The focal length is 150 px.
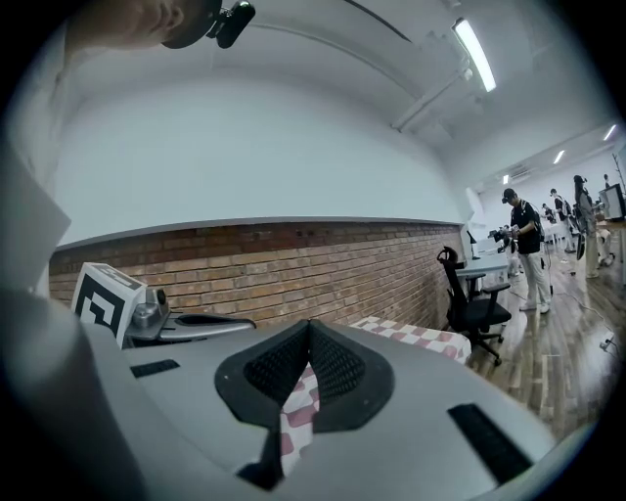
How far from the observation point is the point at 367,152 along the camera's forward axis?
43.98 inches

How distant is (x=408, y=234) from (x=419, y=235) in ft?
0.743

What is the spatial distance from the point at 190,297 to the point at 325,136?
1333mm

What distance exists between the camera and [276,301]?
74.3cm

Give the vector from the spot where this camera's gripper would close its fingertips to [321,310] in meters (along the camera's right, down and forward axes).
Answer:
(0.051, 0.315, 0.721)

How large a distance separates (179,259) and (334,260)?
0.867 metres

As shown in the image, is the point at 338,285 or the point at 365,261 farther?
the point at 365,261

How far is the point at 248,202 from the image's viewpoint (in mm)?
655

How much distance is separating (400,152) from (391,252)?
4.119 ft

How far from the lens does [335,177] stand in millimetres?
897

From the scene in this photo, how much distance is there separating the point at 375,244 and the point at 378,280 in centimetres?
27.8

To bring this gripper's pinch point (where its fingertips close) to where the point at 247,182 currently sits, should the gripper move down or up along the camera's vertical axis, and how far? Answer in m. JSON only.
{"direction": "up", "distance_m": 0.381}

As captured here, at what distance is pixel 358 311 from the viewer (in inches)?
36.33

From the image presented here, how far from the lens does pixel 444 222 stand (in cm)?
158.8

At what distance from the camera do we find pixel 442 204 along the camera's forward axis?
165.1cm

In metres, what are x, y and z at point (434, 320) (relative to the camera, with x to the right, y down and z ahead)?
(1.363, 0.817, 1.293)

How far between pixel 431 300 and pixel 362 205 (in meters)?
1.344

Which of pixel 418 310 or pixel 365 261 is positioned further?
pixel 418 310

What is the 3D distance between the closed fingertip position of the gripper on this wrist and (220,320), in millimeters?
132

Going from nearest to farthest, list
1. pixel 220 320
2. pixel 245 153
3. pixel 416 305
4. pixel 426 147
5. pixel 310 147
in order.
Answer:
pixel 220 320, pixel 245 153, pixel 310 147, pixel 416 305, pixel 426 147

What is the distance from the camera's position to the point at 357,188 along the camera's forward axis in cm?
95.6

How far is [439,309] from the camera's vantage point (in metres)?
1.367

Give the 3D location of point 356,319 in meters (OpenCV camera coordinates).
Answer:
(0.283, 0.474, 0.904)

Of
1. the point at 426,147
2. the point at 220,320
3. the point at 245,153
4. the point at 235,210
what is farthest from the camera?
the point at 426,147

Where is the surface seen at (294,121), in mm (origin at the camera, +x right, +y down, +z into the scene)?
(-136, -910, 872)

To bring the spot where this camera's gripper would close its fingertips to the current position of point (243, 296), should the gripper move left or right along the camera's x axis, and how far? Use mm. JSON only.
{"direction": "left", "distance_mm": 349}
